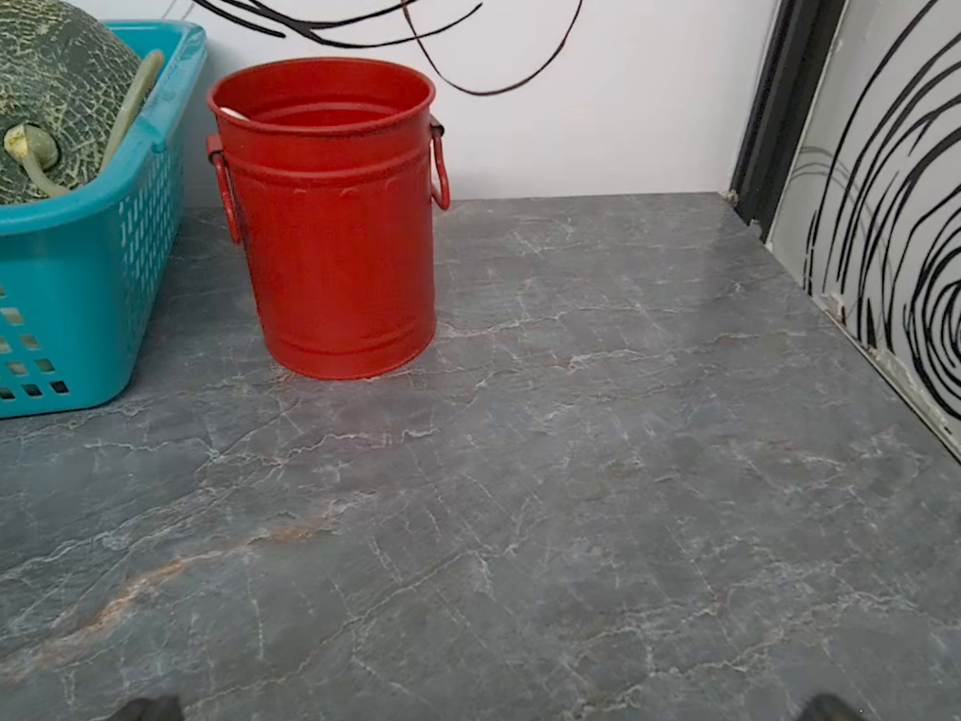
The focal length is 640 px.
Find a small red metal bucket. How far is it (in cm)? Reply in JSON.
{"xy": [343, 223], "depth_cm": 26.6}
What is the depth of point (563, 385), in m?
0.315
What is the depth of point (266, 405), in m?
0.298
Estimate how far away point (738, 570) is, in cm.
23.9
